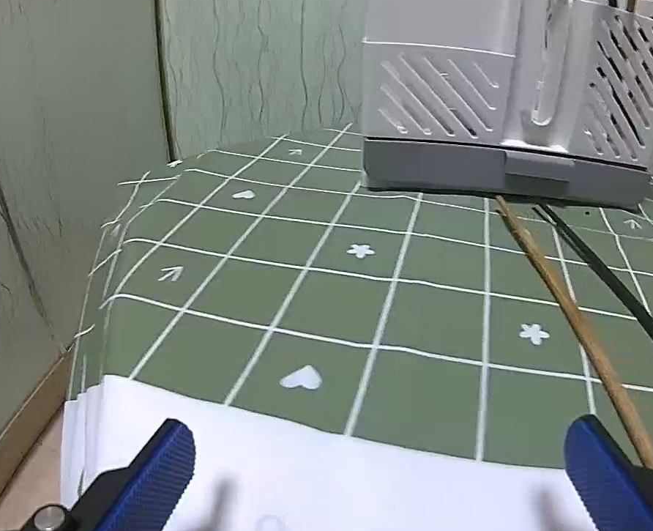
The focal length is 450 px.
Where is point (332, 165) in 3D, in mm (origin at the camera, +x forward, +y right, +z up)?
(374, 4, 85)

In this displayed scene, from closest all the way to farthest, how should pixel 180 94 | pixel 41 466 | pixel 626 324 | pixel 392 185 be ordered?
1. pixel 626 324
2. pixel 392 185
3. pixel 41 466
4. pixel 180 94

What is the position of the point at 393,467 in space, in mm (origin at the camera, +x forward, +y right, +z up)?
(142, 22, -69)

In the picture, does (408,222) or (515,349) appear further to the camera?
(408,222)

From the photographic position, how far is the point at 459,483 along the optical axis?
135mm

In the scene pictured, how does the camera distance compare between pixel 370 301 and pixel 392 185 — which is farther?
pixel 392 185

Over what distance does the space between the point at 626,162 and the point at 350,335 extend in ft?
0.88

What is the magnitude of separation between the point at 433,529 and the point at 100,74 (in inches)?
32.86

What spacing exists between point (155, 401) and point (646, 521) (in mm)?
171

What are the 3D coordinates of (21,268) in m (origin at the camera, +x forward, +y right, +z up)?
(0.594, -0.485, 0.006)

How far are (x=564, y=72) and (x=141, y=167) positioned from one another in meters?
0.81

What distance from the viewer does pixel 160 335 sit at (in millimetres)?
202

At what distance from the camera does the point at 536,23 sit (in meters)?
0.25

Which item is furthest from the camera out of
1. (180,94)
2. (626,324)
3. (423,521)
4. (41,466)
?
(180,94)

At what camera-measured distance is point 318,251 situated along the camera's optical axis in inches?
10.13

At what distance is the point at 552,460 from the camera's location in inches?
5.43

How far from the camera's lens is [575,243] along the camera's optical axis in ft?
0.86

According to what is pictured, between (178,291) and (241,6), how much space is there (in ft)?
2.32

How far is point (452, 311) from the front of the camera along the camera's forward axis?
210 millimetres

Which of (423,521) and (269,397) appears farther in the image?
(269,397)

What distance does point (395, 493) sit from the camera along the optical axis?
5.24 inches

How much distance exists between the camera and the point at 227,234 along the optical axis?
275mm

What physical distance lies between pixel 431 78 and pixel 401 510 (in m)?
0.26
